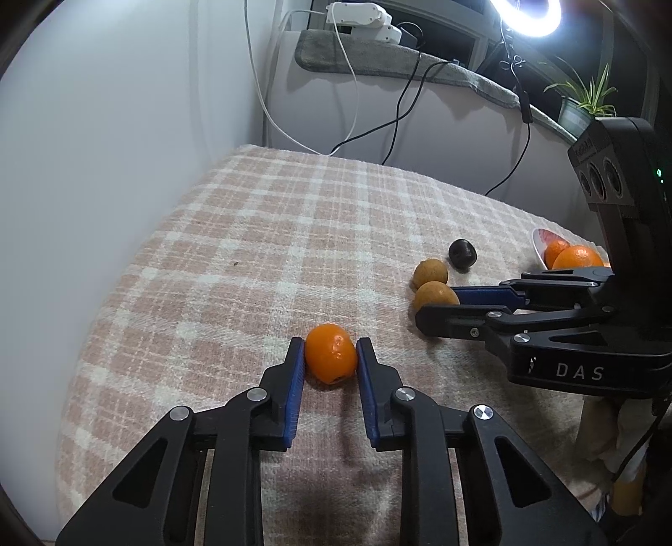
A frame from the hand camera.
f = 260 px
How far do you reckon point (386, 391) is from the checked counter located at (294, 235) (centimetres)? Measured point to point, point (386, 391) and the checked counter located at (294, 235) are 13.9 cm apart.
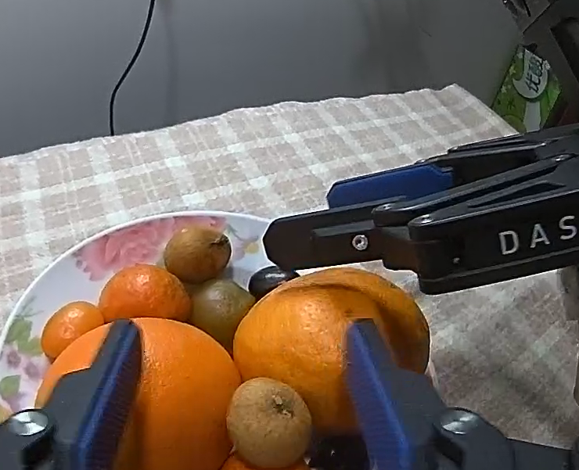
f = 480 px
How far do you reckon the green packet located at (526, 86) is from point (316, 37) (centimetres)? Measured point to point, the green packet located at (526, 86) and point (316, 37) are 46.6 cm apart.
